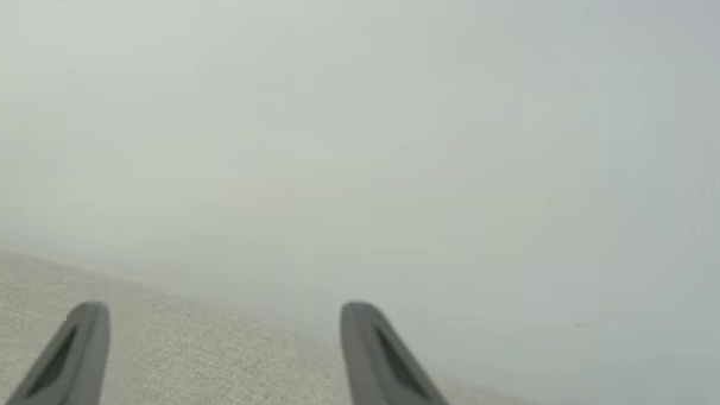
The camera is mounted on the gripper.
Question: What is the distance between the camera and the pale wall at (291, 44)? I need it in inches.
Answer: 19.6 inches.

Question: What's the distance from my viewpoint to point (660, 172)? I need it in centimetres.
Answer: 46.5 centimetres.

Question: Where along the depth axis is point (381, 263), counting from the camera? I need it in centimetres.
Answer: 52.0 centimetres.

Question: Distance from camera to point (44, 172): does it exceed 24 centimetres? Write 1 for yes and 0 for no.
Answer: 1

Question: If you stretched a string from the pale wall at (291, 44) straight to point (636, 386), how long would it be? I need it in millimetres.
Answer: 389 millimetres.

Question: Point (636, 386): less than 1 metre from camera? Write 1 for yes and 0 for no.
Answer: 1

